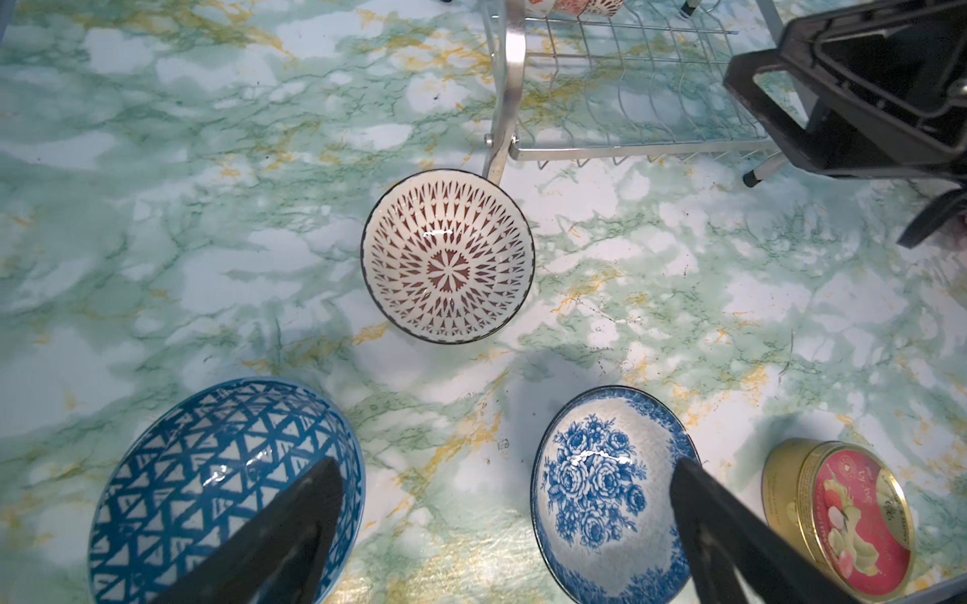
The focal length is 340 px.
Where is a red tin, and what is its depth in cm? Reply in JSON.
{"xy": [847, 522], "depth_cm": 25.6}
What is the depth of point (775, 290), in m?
0.352
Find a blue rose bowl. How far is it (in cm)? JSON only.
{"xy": [602, 486], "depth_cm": 25.4}
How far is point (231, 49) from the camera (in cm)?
29.5
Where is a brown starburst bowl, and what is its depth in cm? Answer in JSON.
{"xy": [447, 255], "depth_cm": 27.1}
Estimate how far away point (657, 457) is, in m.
0.248
